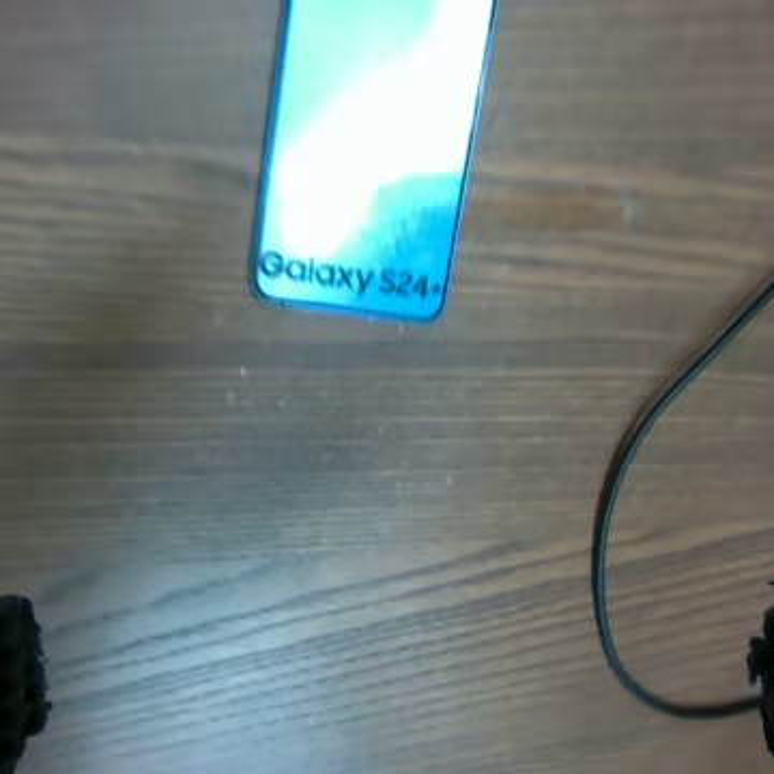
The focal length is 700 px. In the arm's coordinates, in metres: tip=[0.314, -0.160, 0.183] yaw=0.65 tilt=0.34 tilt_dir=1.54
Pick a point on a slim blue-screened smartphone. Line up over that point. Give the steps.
Slim blue-screened smartphone: at (381, 56)
Spot straight below the gripper: (273, 384)
Offset right in the picture ≈ 0.039 m
Offset up in the picture ≈ 0.120 m
Picture right, in the arm's axes = (cos(yaw), sin(yaw)) = (cos(0.65), sin(0.65)) = (0.796, 0.605)
Picture up, in the arm's axes = (-sin(yaw), cos(yaw)) = (-0.605, 0.796)
Move = offset right × picture right + offset up × picture up = 0.039 × (0.796, 0.605) + 0.120 × (-0.605, 0.796) = (-0.042, 0.119) m
Target = tip + move = (0.314, -0.160) + (-0.042, 0.119) = (0.272, -0.041) m
Distance to move = √((-0.042)² + 0.119²) = 0.126 m
Lined up before moving (within 0.02 m)? 0.126 ≥ 0.02, so no
